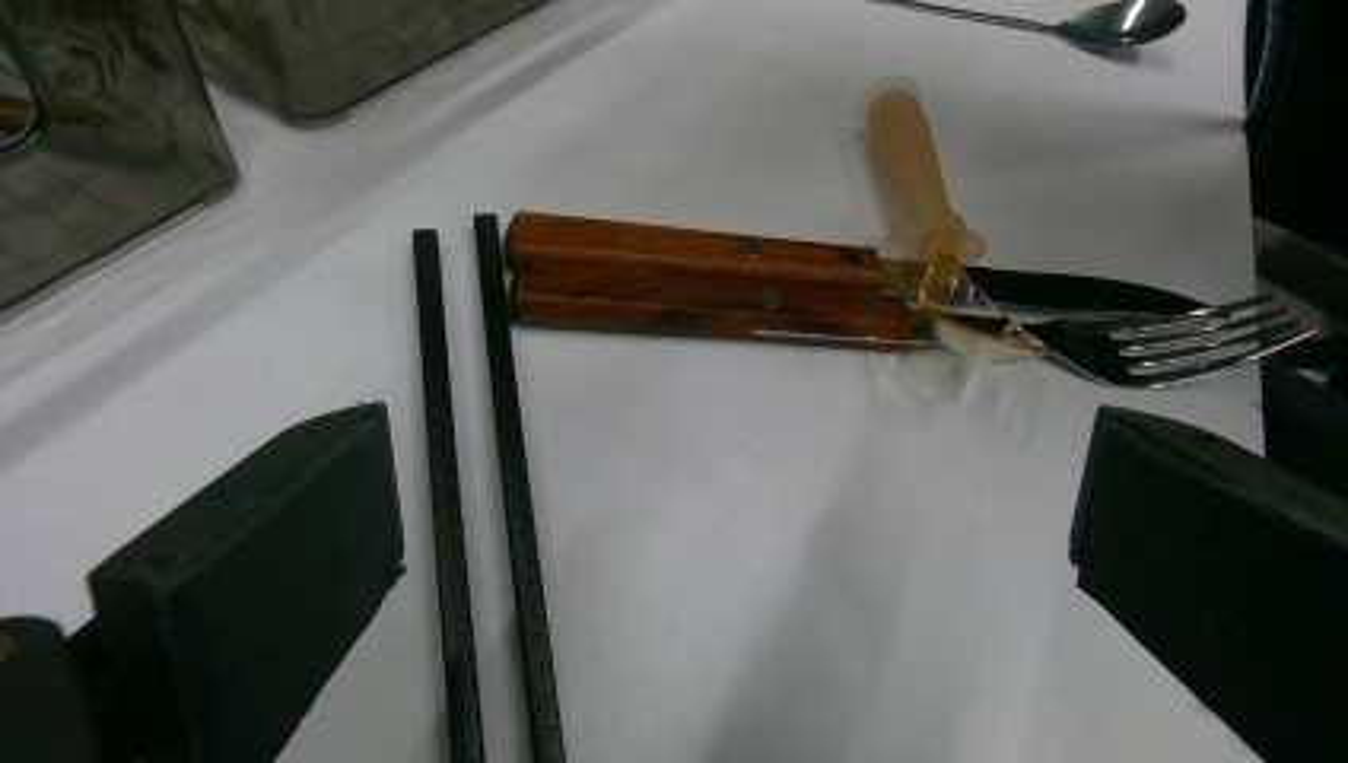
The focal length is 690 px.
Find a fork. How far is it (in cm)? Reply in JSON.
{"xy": [1136, 351], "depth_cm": 18.7}
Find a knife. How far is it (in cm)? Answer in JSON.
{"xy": [605, 274], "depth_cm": 16.6}
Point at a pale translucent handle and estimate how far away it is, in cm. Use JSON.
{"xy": [933, 233], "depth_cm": 18.7}
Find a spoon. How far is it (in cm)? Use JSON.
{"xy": [1107, 33], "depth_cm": 30.8}
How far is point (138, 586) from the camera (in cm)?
5.2
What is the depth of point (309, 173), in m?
0.186
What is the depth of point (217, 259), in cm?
16.4
